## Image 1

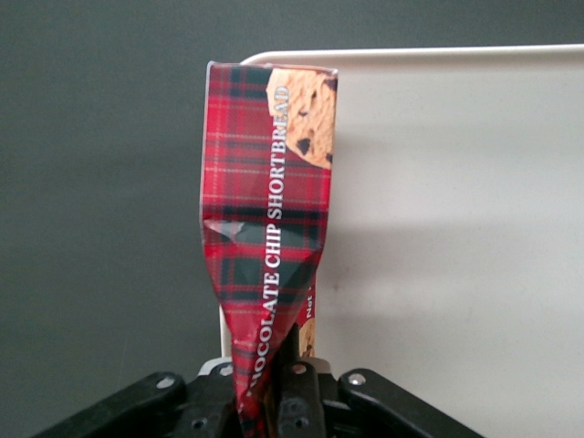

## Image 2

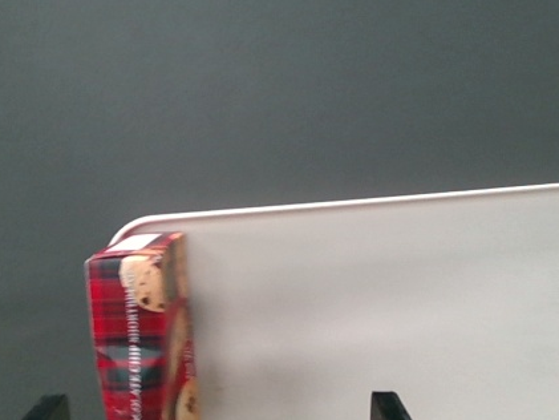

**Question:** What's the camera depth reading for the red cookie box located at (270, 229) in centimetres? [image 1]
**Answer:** roughly 9.5 cm

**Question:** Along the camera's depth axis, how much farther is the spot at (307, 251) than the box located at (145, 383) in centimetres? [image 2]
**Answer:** roughly 11.9 cm

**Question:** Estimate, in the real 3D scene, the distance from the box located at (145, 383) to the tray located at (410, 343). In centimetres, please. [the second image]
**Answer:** roughly 18.9 cm

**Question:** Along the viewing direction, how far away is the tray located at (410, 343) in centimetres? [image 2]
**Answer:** roughly 33.0 cm

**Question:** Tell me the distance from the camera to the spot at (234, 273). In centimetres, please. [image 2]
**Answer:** roughly 31.8 cm

